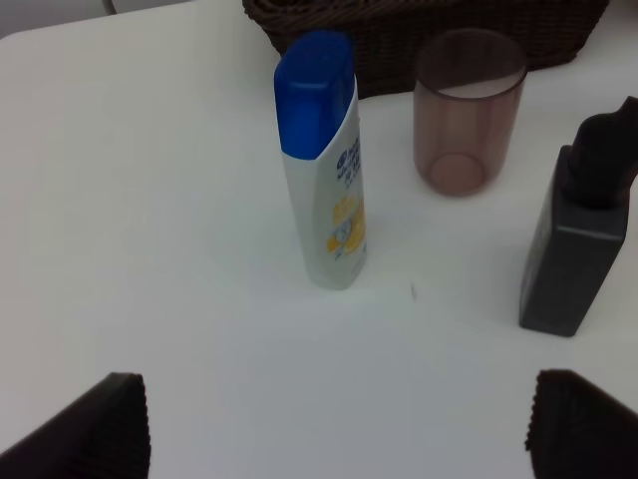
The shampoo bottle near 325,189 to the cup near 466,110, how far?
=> 10.9 centimetres
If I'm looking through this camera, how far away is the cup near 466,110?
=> 37.6 centimetres
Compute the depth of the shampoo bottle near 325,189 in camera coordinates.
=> 33.6 centimetres
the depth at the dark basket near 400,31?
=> 46.4 centimetres
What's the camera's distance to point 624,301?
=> 39.8 centimetres
